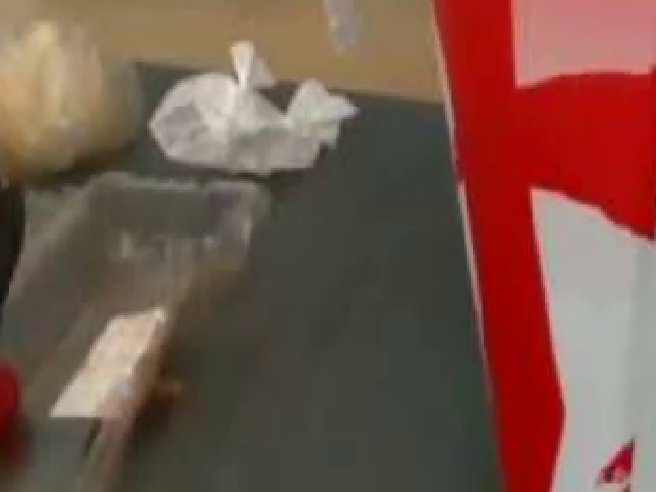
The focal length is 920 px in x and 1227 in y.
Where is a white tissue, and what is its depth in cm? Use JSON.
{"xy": [215, 121], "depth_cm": 48.7}
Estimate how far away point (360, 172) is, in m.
0.518
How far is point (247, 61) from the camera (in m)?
0.551
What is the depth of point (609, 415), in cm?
23.7
